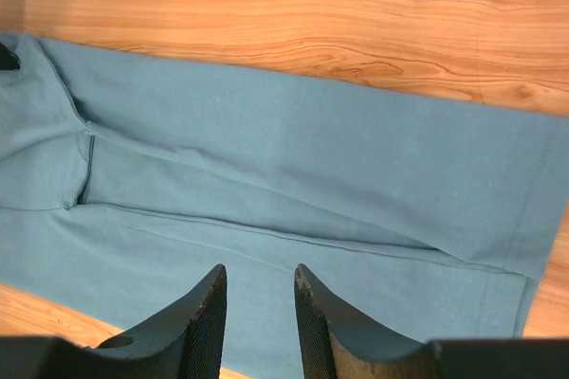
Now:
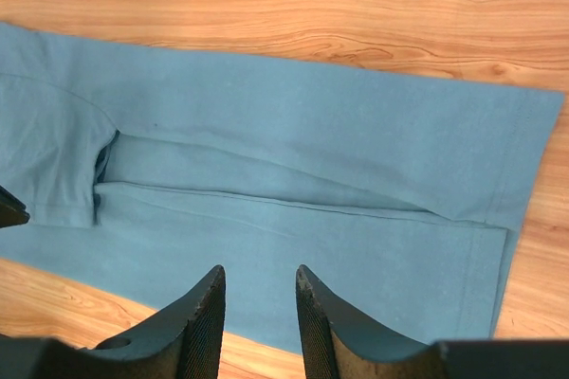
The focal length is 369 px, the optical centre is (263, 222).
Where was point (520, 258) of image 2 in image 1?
[539, 304]
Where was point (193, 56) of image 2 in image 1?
[177, 65]
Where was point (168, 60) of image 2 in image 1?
[149, 69]
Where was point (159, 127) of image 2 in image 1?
[142, 145]
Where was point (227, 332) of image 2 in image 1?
[221, 365]
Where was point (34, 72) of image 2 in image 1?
[3, 78]
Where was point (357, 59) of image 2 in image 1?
[361, 74]
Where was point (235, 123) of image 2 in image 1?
[225, 144]
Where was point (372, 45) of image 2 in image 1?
[379, 59]
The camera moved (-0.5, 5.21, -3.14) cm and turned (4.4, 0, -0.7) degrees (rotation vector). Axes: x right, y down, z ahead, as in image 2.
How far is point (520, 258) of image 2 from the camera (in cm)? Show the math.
Same point in image 1: (539, 304)
Lens distortion: small
Corrected for the turn = (539, 304) rotated by (-4.4, 0, 0.7) degrees = (544, 338)
Shift in y = 338 - 258 = 80 px
Pixels from centre = 338 - 222 = 116 px
Depth = (focal length * move down - pixels from centre * move ahead) / shift = (369 * 5.21 - 116 * (-3.14)) / 80 = (1922.49 - (-364.24)) / 80 = 2286.73 / 80 = 28.6 cm
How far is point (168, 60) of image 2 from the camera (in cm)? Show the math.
Same point in image 1: (149, 69)
Lens distortion: small
Corrected for the turn = (149, 69) rotated by (-4.4, 0, 0.7) degrees = (154, 100)
Shift in y = 100 - 60 = 40 px
Pixels from centre = 100 - 222 = -122 px
Depth = (focal length * move down - pixels from centre * move ahead) / shift = (369 * 5.21 - (-122) * (-3.14)) / 40 = (1922.49 - 383.08) / 40 = 1539.41 / 40 = 38.5 cm
